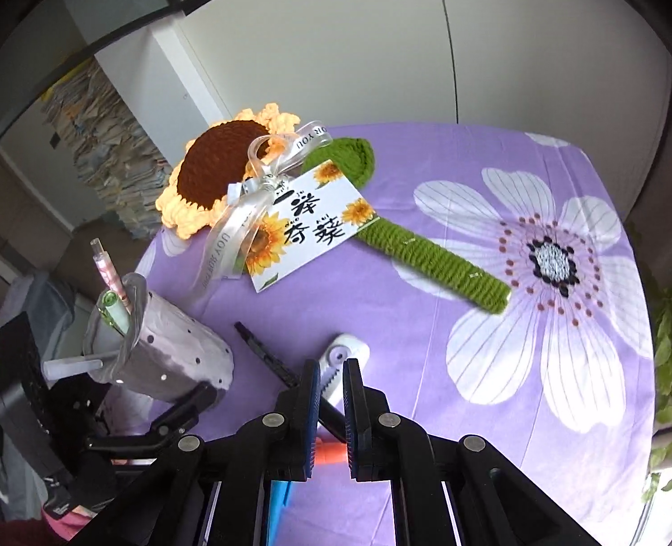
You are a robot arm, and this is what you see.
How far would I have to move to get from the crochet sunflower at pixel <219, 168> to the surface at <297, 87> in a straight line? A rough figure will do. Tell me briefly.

Somewhere around 37 centimetres.

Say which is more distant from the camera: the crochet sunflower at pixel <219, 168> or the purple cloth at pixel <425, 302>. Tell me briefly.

Probably the crochet sunflower.

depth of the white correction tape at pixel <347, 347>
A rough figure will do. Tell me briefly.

17 centimetres from the camera.

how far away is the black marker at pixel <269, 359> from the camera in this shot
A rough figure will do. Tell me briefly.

Roughly 19 centimetres.

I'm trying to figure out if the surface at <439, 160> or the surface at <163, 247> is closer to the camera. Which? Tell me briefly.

The surface at <439, 160>, I think.

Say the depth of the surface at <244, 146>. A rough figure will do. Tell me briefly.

Somewhere near 27 centimetres.

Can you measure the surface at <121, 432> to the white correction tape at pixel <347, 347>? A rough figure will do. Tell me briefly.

approx 25 centimetres

